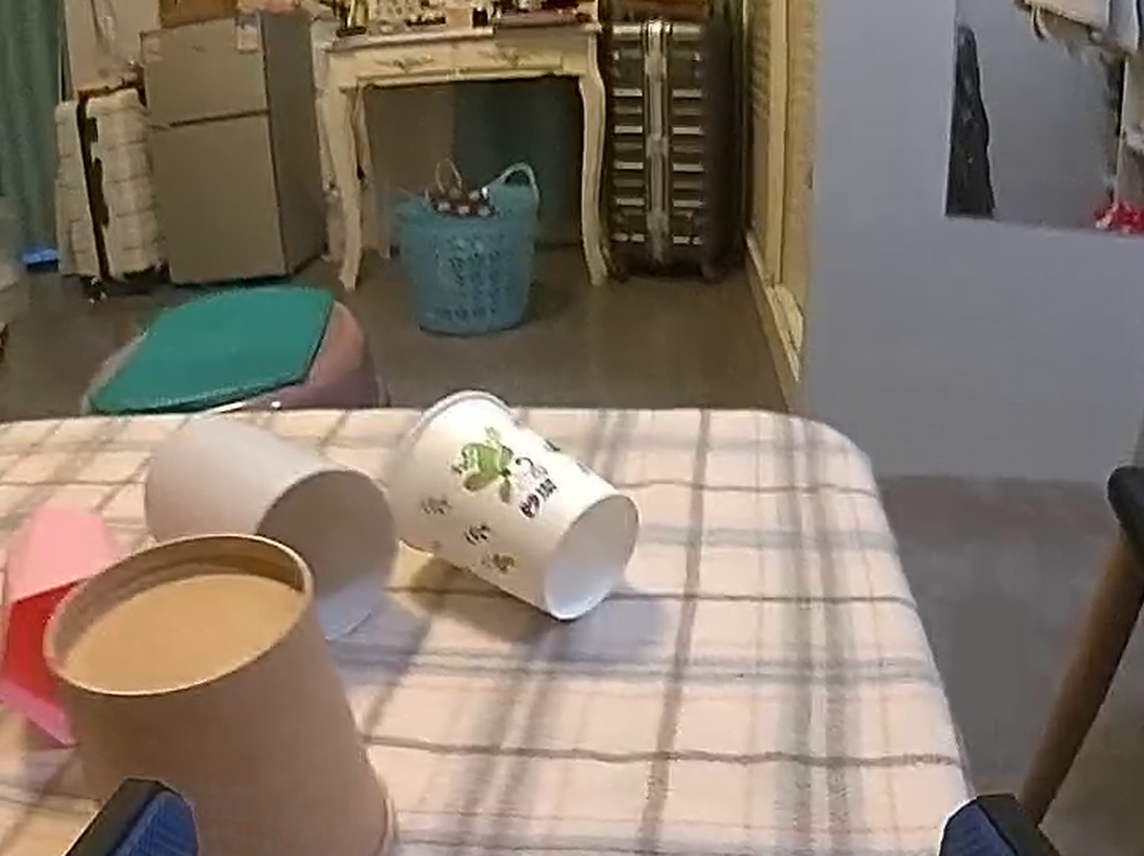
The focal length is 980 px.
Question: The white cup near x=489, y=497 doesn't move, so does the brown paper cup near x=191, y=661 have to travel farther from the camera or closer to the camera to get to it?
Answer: Farther.

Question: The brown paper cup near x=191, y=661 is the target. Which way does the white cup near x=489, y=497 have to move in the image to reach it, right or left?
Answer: Left.

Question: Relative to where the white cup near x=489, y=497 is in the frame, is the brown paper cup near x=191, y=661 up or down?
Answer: Down.

